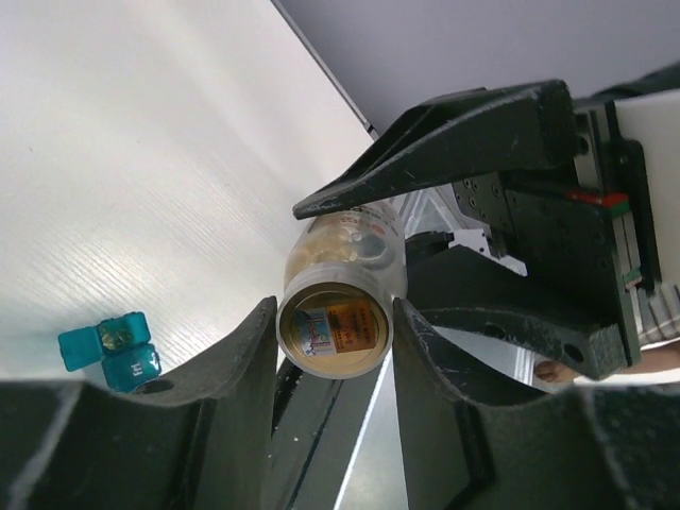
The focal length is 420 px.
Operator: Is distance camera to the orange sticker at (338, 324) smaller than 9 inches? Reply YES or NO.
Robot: YES
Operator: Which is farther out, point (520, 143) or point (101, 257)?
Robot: point (101, 257)
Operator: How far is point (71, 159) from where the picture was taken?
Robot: roughly 14.3 inches
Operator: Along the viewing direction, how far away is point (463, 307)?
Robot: roughly 6.8 inches
